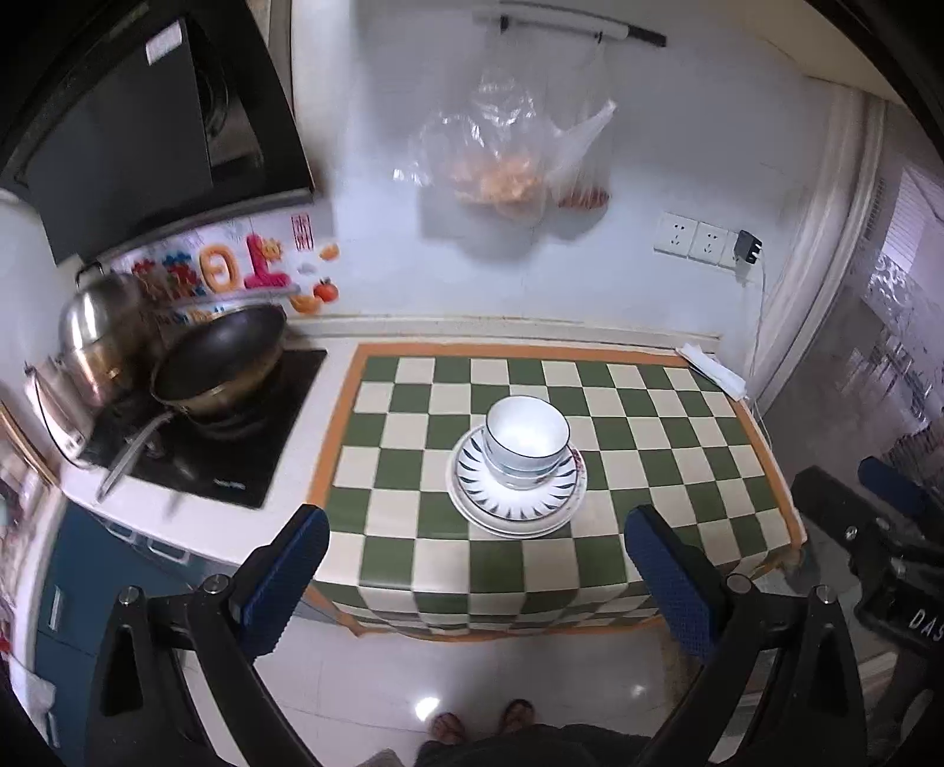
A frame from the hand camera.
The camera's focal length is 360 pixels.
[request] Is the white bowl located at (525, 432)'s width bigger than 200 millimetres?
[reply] No
